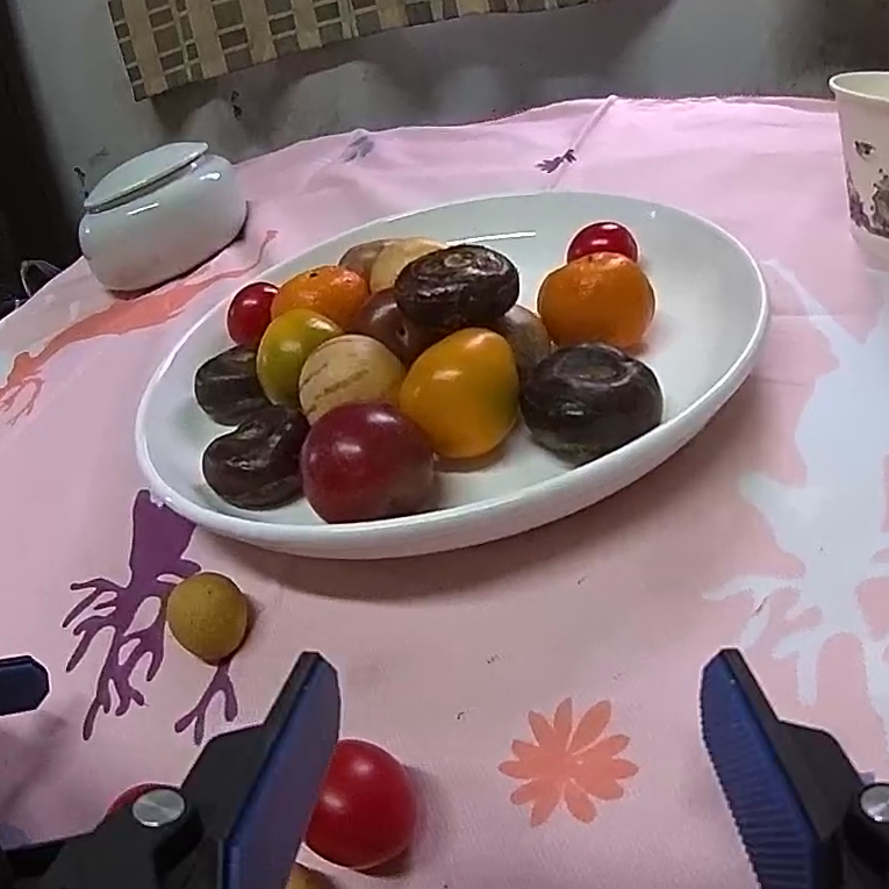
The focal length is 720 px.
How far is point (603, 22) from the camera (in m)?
0.862
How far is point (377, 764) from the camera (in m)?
0.146
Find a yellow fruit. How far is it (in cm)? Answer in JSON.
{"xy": [207, 614], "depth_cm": 19.2}
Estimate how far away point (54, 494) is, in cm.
28.9
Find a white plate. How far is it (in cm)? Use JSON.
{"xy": [710, 293], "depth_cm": 27.8}
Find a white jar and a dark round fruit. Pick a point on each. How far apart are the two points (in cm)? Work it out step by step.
White jar: at (162, 209), depth ≈ 44.0 cm
Dark round fruit: at (588, 399), depth ≈ 21.6 cm
Offset in the image plane ≈ 32.8 cm
Depth offset = 44.0 - 21.6 = 22.4 cm
Distance = √(offset in the image plane² + depth offset²) = √(32.8² + 22.4²) = 39.7 cm
